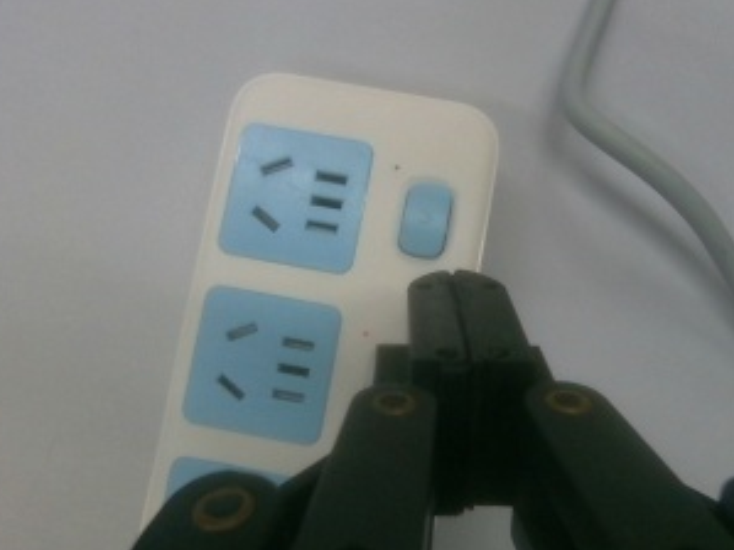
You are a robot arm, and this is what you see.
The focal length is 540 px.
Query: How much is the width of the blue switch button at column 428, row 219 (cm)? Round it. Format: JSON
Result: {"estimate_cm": 1}
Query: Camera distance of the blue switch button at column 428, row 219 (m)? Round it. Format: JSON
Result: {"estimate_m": 0.13}
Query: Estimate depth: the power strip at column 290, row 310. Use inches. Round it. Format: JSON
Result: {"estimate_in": 5}
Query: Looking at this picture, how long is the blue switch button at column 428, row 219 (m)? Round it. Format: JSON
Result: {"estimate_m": 0.02}
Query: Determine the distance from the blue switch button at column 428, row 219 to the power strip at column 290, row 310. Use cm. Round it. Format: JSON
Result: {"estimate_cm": 4}
